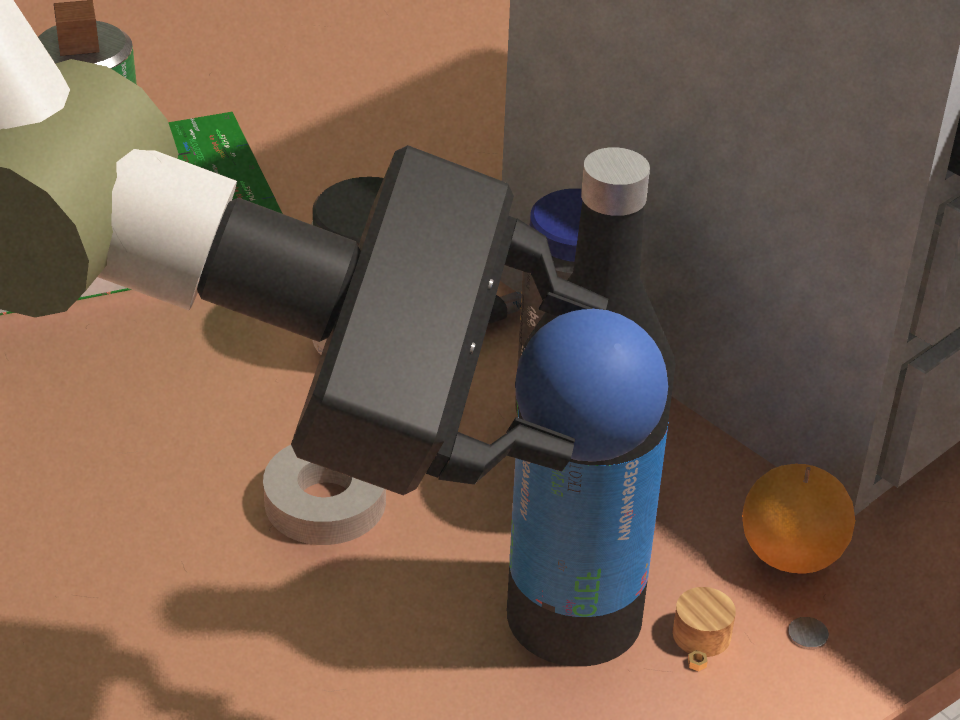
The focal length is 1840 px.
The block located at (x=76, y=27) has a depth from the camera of 117.5 centimetres.
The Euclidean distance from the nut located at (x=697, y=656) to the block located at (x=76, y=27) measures 55.9 centimetres.
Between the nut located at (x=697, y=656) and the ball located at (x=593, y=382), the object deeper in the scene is the nut.
